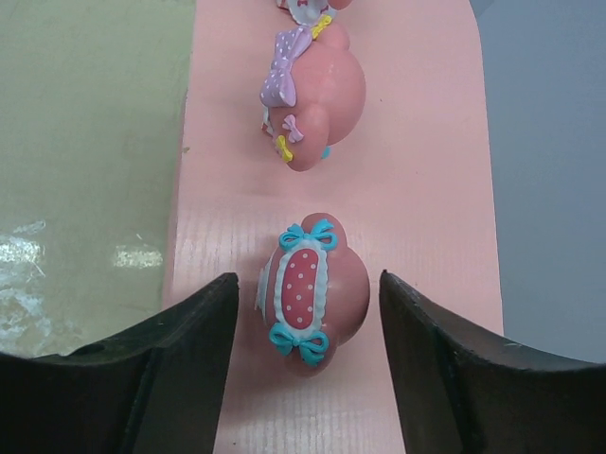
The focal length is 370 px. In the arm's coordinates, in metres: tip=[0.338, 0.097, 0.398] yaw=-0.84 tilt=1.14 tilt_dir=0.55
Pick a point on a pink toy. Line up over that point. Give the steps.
Pink toy: at (314, 85)
Spot straight below the gripper: (307, 277)
Offset right in the image ≈ -0.010 m
Offset up in the image ≈ 0.064 m
Image right, in the arm's axes = (cos(yaw), sin(yaw)) = (cos(-0.84), sin(-0.84)) = (0.667, -0.745)
Image up, in the arm's axes = (-sin(yaw), cos(yaw)) = (0.745, 0.667)
Move = offset right · image right + offset up · image up = -0.010 · (0.667, -0.745) + 0.064 · (0.745, 0.667) = (0.041, 0.050) m
Target = tip + move = (0.338, 0.097) + (0.041, 0.050) = (0.379, 0.147) m
Distance to move = √(0.041² + 0.050²) = 0.065 m
Lined up to begin with (within 0.02 m)? 0.065 ≥ 0.02, so no
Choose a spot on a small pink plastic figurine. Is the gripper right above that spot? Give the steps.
Small pink plastic figurine: at (314, 286)
Spot straight below the gripper: (307, 277)
Offset right in the image ≈ -0.010 m
Offset up in the image ≈ -0.006 m
Image right, in the arm's axes = (cos(yaw), sin(yaw)) = (cos(-0.84), sin(-0.84)) = (0.667, -0.745)
Image up, in the arm's axes = (-sin(yaw), cos(yaw)) = (0.745, 0.667)
Move = offset right · image right + offset up · image up = -0.010 · (0.667, -0.745) + (-0.006) · (0.745, 0.667) = (-0.011, 0.003) m
Target = tip + move = (0.338, 0.097) + (-0.011, 0.003) = (0.327, 0.100) m
Distance to move = √((-0.011)² + 0.003²) = 0.011 m
Lined up (within 0.02 m)? 0.011 < 0.02, so yes
